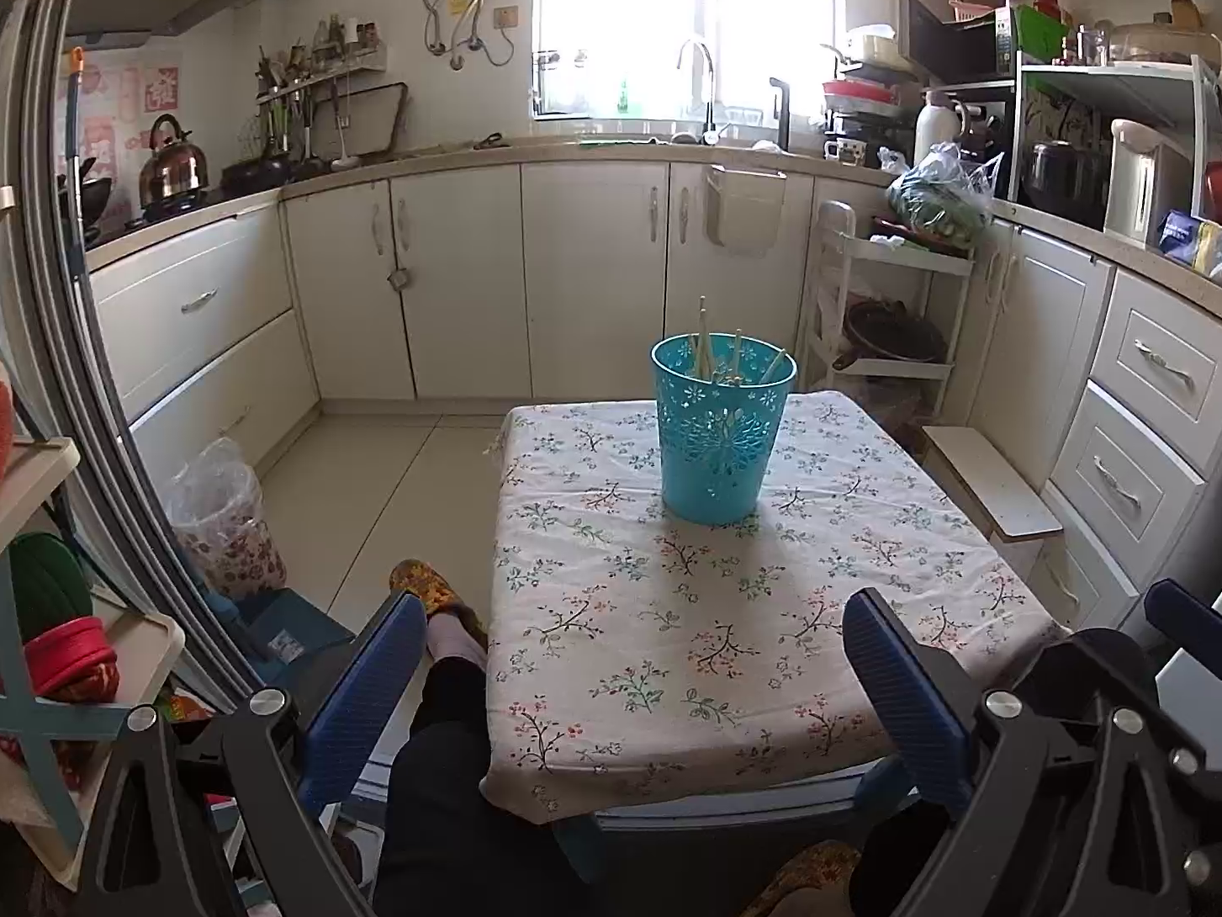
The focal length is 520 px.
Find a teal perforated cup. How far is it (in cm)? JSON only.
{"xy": [716, 431], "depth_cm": 44.6}
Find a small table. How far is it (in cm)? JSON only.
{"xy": [718, 659], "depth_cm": 36.7}
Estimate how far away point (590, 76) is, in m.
1.46
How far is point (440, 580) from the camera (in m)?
0.87
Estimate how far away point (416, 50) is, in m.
1.31
